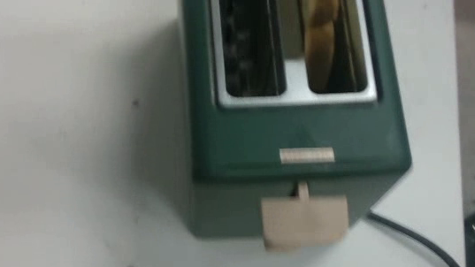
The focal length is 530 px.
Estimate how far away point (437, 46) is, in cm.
49.7
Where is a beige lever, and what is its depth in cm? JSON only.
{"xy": [303, 222], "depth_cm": 29.5}
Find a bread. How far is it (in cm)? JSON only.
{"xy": [324, 36], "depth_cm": 30.7}
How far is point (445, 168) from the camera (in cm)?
46.4
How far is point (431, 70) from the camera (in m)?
0.489
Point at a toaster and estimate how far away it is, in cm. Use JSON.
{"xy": [298, 143], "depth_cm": 29.8}
